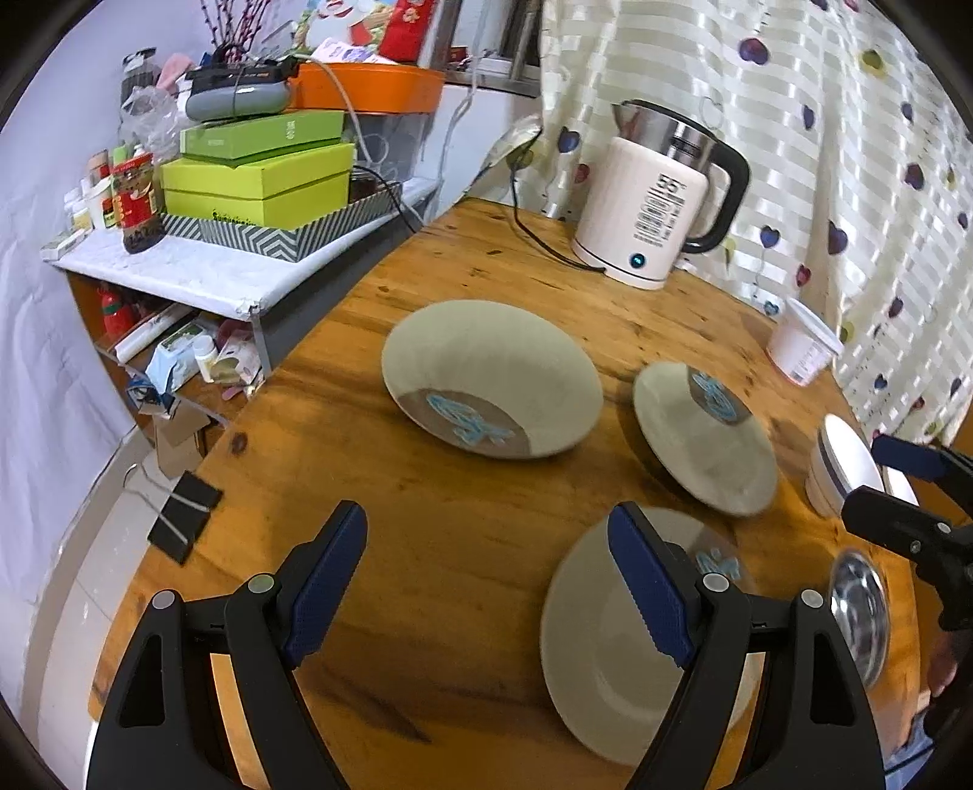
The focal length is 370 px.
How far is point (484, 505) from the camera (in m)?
0.20
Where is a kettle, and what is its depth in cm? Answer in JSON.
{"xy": [650, 185], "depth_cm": 34.4}
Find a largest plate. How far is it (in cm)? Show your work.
Location: (488, 377)
Endpoints: (385, 343), (598, 414)
Size in the image = sqrt((598 - 385)**2 + (414 - 343)**2) = 225 px
True size ~ 14.7 cm
Distance from the camera = focal length * true size / size in the image = 370 * 14.7 / 225 = 24.2 cm
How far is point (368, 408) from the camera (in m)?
0.23
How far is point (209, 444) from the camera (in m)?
0.77
